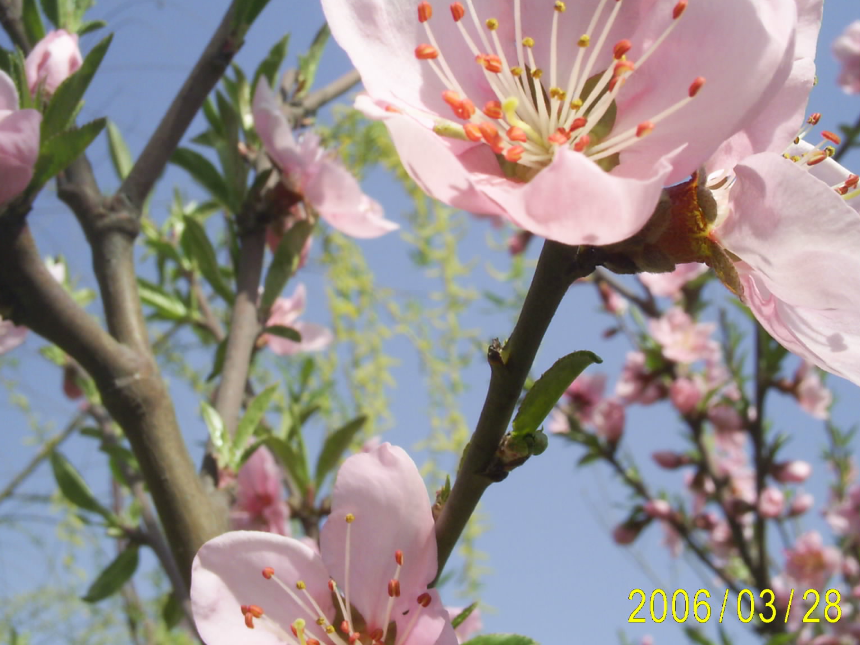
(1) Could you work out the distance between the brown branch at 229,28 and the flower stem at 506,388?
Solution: roughly 3.4 inches
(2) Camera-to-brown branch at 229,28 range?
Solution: roughly 6.2 inches
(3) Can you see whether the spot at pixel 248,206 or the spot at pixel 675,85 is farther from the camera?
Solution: the spot at pixel 248,206
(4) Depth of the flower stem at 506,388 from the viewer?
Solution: roughly 3.6 inches
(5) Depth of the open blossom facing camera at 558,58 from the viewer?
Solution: roughly 4.2 inches
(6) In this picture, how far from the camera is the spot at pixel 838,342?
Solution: roughly 3.8 inches
